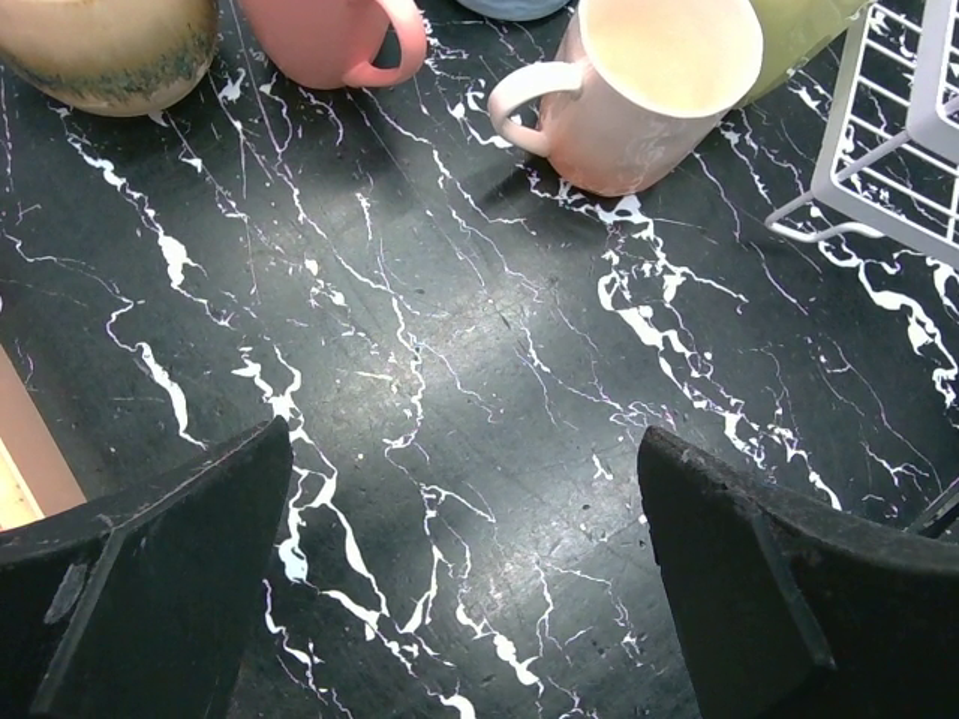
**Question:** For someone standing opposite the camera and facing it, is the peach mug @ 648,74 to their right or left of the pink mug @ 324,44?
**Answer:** left

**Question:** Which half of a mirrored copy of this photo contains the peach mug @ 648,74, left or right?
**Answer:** left

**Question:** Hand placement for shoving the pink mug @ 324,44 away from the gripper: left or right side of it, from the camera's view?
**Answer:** right

